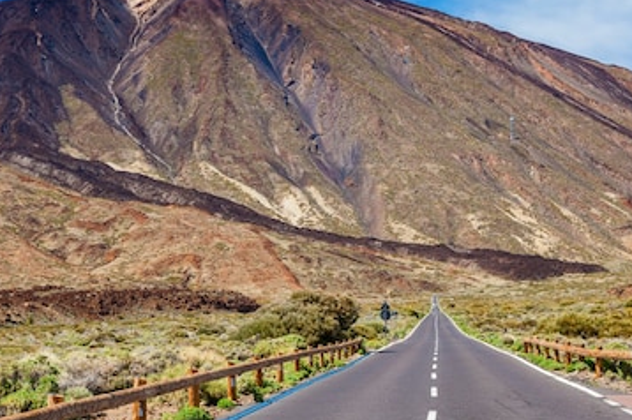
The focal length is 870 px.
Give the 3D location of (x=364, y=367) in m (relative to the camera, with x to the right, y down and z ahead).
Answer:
(1.61, 5.30, 29.19)

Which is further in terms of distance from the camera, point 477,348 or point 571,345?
point 477,348

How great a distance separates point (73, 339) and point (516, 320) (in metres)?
33.1

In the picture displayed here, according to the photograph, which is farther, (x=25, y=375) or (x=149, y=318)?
(x=149, y=318)

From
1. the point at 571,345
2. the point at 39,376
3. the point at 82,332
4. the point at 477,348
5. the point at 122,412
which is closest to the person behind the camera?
the point at 122,412

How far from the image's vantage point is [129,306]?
250 feet

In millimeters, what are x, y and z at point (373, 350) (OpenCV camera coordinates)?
(2809, 6965, 43241)

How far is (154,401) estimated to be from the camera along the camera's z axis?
1851 centimetres

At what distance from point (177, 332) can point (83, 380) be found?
101 feet

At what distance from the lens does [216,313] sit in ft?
254

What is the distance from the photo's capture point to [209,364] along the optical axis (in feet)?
82.6

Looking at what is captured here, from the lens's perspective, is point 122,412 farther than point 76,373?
No

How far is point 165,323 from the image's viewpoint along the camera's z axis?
204 feet

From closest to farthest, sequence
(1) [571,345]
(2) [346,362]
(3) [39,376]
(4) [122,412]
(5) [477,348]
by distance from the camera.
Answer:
1. (4) [122,412]
2. (3) [39,376]
3. (1) [571,345]
4. (2) [346,362]
5. (5) [477,348]

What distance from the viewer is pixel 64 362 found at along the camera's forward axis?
84.2 feet

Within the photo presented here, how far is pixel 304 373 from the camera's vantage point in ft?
85.4

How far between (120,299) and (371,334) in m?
29.7

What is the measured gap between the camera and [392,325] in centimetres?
7349

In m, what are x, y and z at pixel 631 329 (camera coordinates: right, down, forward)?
(12.14, 4.64, 34.68)

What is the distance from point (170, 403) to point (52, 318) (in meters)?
52.4

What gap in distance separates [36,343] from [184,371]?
24.9 m

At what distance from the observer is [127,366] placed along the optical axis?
26205mm

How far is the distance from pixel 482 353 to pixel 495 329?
26912mm
